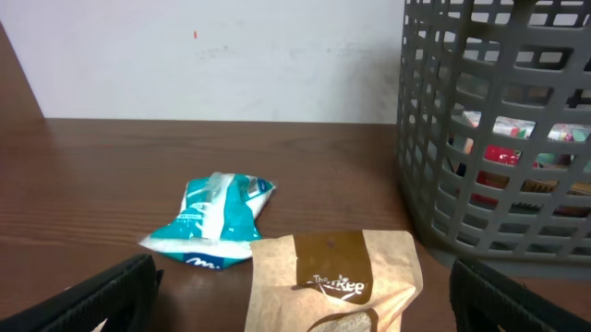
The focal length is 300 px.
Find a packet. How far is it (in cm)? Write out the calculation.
Pixel: (337, 280)
Endpoints: (253, 281), (422, 281)
Size in the image = 422 - 253 = 169 px
Real size ≈ 14.9 cm
Distance from the camera = focal length * real size / size in the image = 300 * 14.9 / 169 = 26.4 cm
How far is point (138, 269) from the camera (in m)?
0.09
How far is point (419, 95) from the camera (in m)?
0.30
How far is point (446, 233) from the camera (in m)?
0.28
